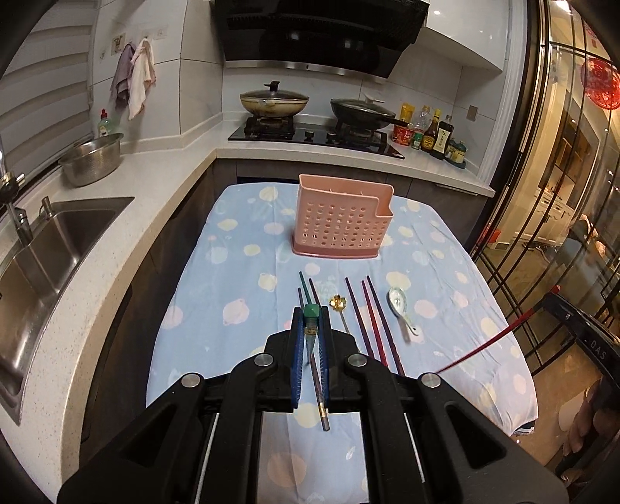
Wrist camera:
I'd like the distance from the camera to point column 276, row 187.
25.4 in
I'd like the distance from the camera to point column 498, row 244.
77.0 in
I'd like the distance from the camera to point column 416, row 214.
26.9 in
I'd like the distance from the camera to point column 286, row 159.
32.2 in
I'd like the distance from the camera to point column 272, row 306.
14.6 in
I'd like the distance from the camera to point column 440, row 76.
40.6 in
